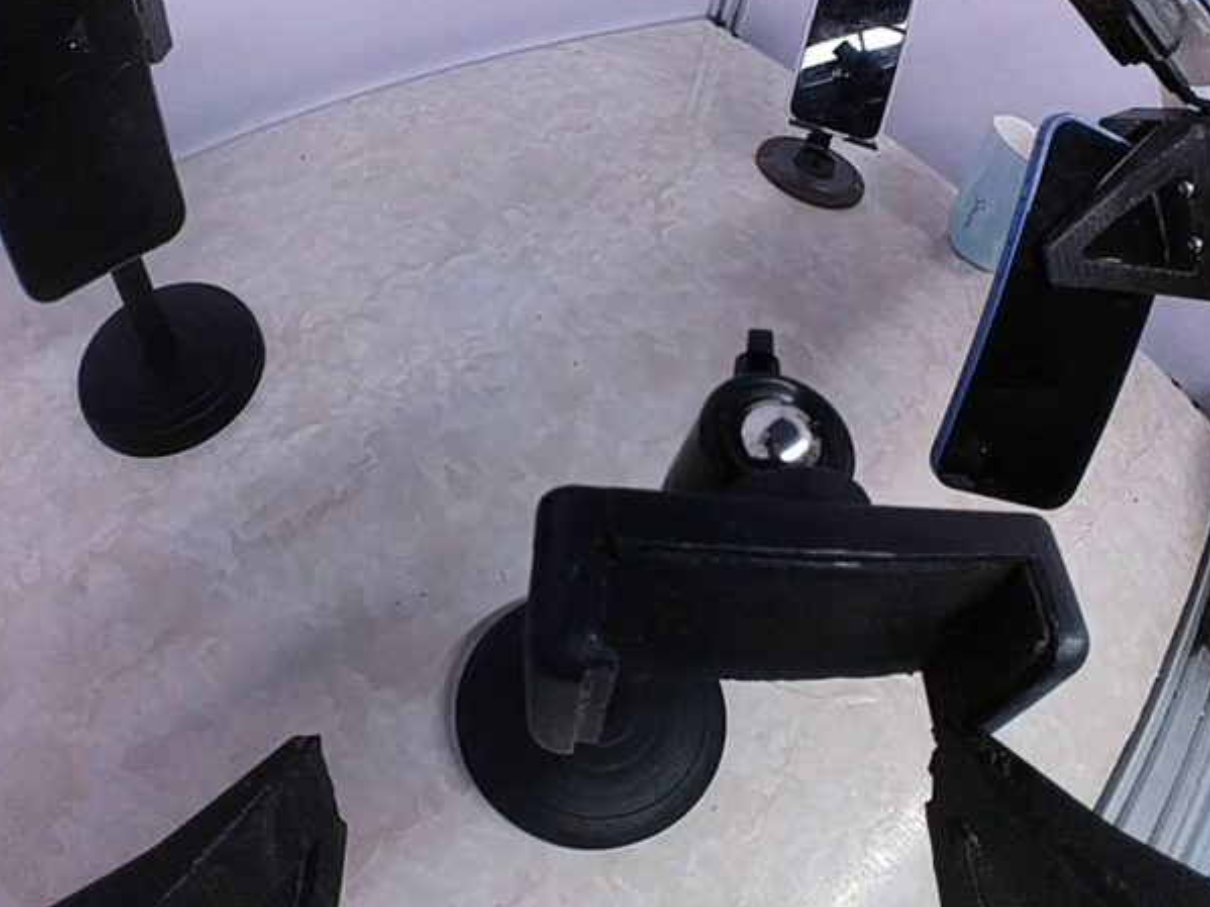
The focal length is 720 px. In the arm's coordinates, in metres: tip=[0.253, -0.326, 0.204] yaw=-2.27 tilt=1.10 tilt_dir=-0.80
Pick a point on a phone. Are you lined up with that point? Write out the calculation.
Phone: pixel (1051, 354)
Where the gripper would land if lowered straight down: (542, 843)
Gap right in the image ≈ 0.168 m
Gap up in the image ≈ 0.142 m
Image right, in the arm's axes = (cos(yaw), sin(yaw)) = (cos(-2.27), sin(-2.27)) = (-0.644, -0.765)
Image up, in the arm's axes = (-sin(yaw), cos(yaw)) = (0.765, -0.644)
Move = gap right × image right + gap up × image up = 0.168 × (-0.644, -0.765) + 0.142 × (0.765, -0.644) = (0.000, -0.220) m
Target = tip + move = (0.253, -0.326) + (0.000, -0.220) = (0.253, -0.546) m
Distance to move = √(0.000² + (-0.220)²) = 0.220 m
Lined up (within 0.02 m)? 0.220 ≥ 0.02, so no
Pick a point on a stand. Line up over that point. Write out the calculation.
Stand: pixel (170, 368)
Where the gripper would land if lowered straight down: (542, 843)
Gap right in the image ≈ -0.209 m
Gap up in the image ≈ 0.205 m
Image right, in the arm's axes = (cos(yaw), sin(yaw)) = (cos(-2.27), sin(-2.27)) = (-0.644, -0.765)
Image up, in the arm's axes = (-sin(yaw), cos(yaw)) = (0.765, -0.644)
Move = gap right × image right + gap up × image up = -0.209 × (-0.644, -0.765) + 0.205 × (0.765, -0.644) = (0.291, 0.028) m
Target = tip + move = (0.253, -0.326) + (0.291, 0.028) = (0.544, -0.298) m
Distance to move = √(0.291² + 0.028²) = 0.292 m
Lined up before the move (within 0.02 m)? 0.292 ≥ 0.02, so no
